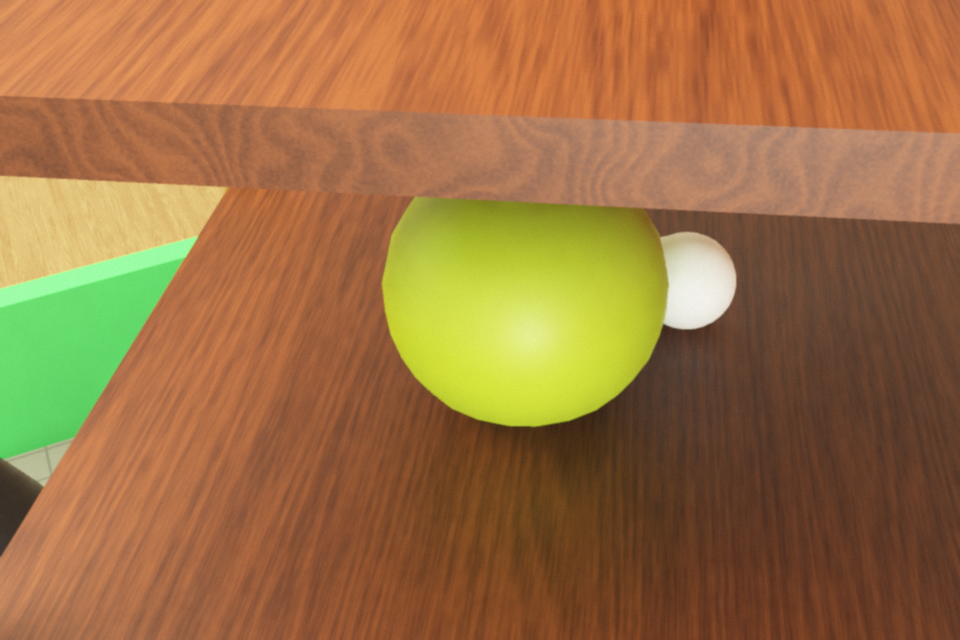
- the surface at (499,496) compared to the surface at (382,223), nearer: the surface at (499,496)
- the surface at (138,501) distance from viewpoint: 28 cm
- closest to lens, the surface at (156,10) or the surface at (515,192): the surface at (515,192)
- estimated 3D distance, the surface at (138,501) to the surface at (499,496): 9 cm
